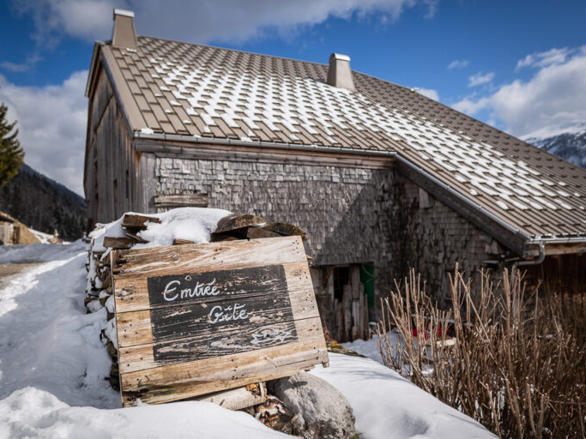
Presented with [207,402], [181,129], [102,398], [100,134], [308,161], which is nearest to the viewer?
[207,402]

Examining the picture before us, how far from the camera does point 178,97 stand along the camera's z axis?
735 cm

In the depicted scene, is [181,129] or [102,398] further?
[181,129]

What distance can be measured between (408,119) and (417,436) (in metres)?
9.45

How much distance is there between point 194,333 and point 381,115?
8.87m

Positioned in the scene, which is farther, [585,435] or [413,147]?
[413,147]

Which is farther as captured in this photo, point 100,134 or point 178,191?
point 100,134

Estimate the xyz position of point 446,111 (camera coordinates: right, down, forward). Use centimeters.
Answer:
(501, -352, 1230)

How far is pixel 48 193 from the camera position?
6697 centimetres

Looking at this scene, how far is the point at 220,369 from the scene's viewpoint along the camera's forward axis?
2451 mm

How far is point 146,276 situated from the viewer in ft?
8.07

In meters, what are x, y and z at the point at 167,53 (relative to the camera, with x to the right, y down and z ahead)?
(-3.24, -4.30, 9.69)

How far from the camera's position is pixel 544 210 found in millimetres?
6990

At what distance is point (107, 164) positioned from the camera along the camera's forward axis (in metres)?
9.65

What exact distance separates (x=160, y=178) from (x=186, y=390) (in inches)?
177

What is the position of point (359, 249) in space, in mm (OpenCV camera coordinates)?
(1388, 640, 7902)

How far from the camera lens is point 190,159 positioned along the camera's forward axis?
6412mm

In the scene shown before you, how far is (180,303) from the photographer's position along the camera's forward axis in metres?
2.50

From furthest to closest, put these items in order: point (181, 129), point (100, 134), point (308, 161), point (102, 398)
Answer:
point (100, 134) → point (308, 161) → point (181, 129) → point (102, 398)

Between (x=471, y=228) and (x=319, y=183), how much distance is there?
292 centimetres

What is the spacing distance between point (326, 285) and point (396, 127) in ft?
14.6

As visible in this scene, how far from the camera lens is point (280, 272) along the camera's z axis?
289 centimetres

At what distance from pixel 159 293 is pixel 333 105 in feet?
26.8
